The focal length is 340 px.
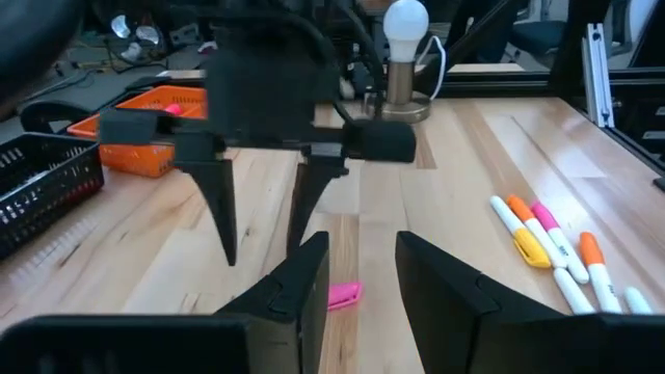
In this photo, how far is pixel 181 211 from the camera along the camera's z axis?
1.117 feet

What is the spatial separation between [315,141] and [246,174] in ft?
0.674

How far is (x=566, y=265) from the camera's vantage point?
0.834ft

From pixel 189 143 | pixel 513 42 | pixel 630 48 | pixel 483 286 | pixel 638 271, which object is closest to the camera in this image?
pixel 483 286

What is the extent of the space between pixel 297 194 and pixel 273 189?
159 mm

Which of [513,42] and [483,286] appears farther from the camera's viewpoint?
[513,42]

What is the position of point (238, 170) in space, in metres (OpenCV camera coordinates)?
(-0.114, -0.023, 0.398)

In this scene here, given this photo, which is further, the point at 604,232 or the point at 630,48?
the point at 630,48

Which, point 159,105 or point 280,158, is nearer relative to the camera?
point 280,158

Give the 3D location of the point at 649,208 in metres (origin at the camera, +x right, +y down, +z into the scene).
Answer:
(0.295, 0.017, 0.312)

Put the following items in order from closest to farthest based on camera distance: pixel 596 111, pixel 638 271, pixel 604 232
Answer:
pixel 638 271 < pixel 604 232 < pixel 596 111

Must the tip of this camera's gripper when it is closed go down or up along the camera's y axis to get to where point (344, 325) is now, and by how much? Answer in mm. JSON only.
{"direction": "down", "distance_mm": 74}

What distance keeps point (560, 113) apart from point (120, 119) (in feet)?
1.793

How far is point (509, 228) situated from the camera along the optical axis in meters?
0.294

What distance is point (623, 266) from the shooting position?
26.0cm

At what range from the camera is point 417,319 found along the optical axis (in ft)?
0.288

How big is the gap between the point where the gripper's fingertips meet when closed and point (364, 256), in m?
0.176

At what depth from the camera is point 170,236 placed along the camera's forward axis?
31.0 cm

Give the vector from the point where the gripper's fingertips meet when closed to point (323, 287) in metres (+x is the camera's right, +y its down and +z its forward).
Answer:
(-0.013, 0.006, -0.024)

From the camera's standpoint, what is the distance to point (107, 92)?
313.3cm

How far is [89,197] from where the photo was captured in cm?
36.5

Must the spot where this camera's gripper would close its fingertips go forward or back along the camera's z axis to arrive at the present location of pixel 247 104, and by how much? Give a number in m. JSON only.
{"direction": "forward", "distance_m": 0.045}

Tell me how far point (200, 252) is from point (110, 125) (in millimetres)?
144

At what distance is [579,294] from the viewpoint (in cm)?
23.0

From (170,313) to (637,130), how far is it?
0.713 metres

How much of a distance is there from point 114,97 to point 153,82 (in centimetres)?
7.8

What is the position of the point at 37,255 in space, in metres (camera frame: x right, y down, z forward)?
(-0.265, 0.058, 0.297)
